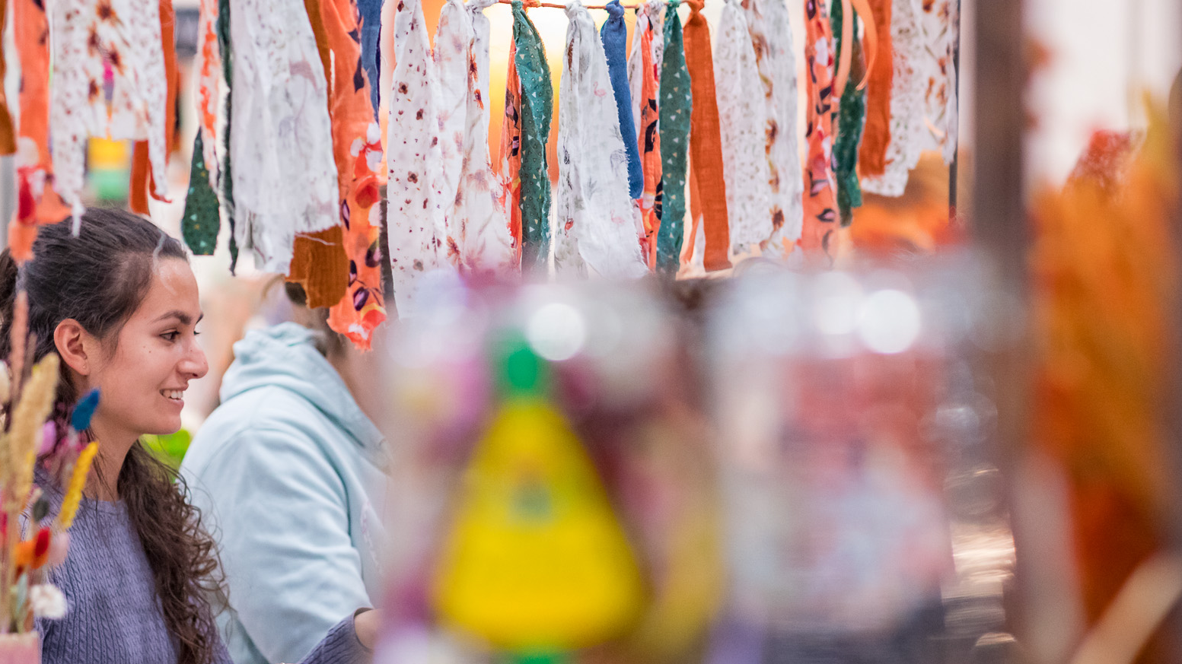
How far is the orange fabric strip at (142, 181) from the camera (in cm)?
398.7
